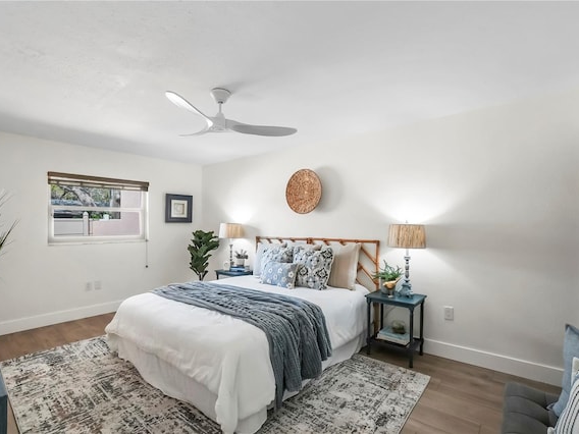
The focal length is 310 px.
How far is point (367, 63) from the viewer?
6.79 feet

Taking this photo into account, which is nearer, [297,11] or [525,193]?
[297,11]

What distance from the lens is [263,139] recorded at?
3.96 metres

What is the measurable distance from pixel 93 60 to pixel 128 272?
3486 millimetres

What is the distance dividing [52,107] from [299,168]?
2.72 metres

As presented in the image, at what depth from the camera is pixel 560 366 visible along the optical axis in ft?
7.94

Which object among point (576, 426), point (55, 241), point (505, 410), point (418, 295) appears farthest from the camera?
point (55, 241)

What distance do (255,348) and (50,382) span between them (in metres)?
1.93

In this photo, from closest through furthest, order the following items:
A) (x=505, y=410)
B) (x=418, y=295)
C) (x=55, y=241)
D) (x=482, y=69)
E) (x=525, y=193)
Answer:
(x=505, y=410) → (x=482, y=69) → (x=525, y=193) → (x=418, y=295) → (x=55, y=241)

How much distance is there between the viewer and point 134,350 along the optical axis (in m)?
2.79

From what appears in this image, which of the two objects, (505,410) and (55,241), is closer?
(505,410)

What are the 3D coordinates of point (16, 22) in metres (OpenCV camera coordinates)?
(-1.49, -1.07, 1.73)

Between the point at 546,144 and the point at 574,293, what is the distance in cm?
125

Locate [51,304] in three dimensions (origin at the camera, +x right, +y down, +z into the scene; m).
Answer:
(-3.08, 1.13, 4.06)

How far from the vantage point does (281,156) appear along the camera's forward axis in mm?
4482

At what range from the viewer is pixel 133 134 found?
380 cm

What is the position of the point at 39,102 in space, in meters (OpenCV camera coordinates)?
(-2.23, -1.03, 2.81)

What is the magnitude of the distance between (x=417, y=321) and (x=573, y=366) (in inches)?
77.0

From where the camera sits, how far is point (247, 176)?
496cm

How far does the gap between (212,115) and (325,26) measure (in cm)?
167

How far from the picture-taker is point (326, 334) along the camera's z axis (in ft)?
8.31

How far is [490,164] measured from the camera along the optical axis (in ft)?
9.08
